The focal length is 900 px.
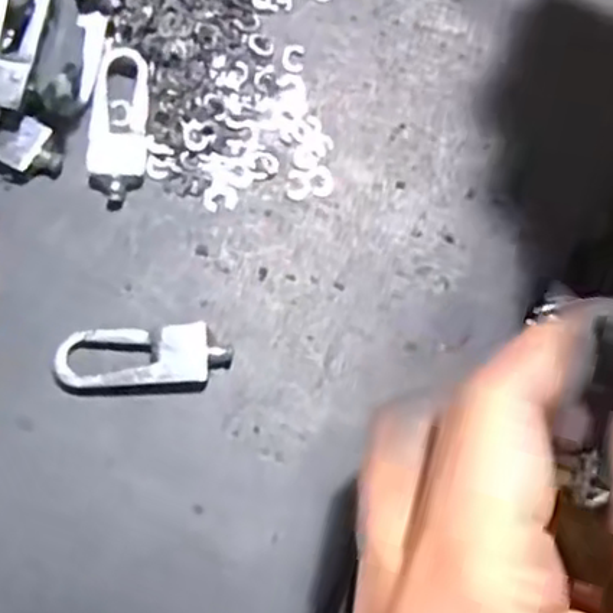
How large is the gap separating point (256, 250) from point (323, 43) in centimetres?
6.5

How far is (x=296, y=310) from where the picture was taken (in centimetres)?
23.7

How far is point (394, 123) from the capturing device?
0.830 feet

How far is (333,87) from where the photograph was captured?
253 mm

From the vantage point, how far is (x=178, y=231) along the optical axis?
237 mm

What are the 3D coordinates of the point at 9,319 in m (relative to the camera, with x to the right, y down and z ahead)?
(-0.076, 0.004, 0.227)

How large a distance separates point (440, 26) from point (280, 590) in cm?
16.0

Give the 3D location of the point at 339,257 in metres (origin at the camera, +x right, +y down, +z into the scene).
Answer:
(0.009, -0.013, 0.242)

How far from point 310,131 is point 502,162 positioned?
0.174ft

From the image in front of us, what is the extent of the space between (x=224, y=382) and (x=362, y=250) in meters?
0.051

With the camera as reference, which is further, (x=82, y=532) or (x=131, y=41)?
(x=131, y=41)

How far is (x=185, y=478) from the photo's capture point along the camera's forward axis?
0.742 feet

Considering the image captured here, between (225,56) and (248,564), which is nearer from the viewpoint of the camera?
(248,564)

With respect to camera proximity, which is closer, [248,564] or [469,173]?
[248,564]

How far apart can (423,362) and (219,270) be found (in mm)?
57

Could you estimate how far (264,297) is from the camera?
236 millimetres

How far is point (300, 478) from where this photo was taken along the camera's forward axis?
0.752 ft

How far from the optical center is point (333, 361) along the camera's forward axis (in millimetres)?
235

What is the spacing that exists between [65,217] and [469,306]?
4.29 inches

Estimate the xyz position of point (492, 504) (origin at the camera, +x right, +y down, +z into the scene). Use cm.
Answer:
(3.1, 3.3, 15.8)

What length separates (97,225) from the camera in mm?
236
